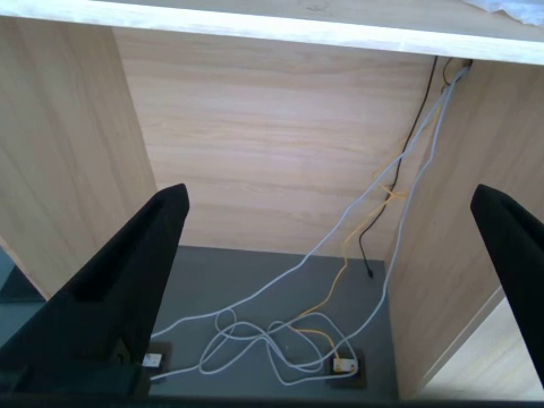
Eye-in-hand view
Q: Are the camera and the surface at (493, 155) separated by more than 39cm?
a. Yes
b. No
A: a
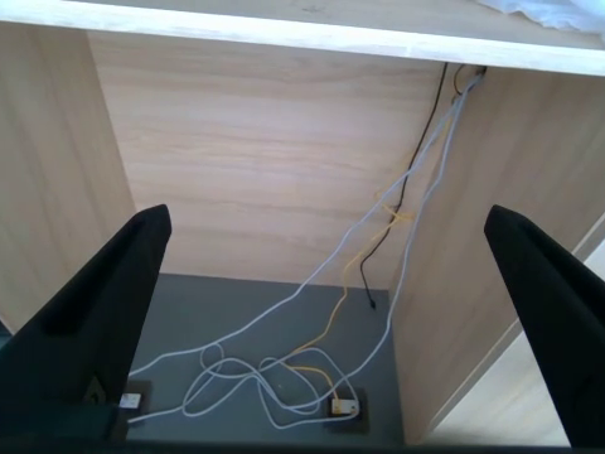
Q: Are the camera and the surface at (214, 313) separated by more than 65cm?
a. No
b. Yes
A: b
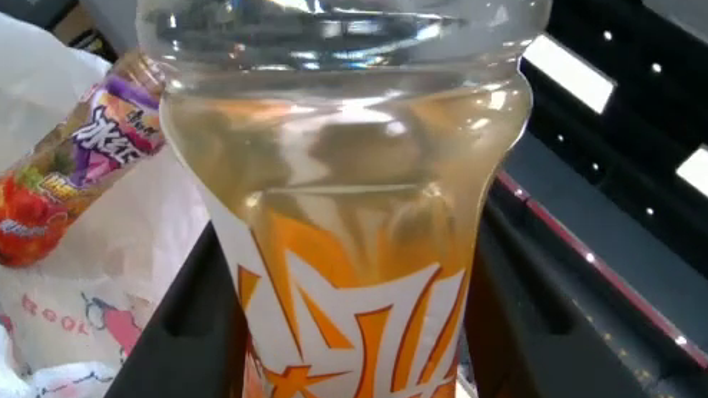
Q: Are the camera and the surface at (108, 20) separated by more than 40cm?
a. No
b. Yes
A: b
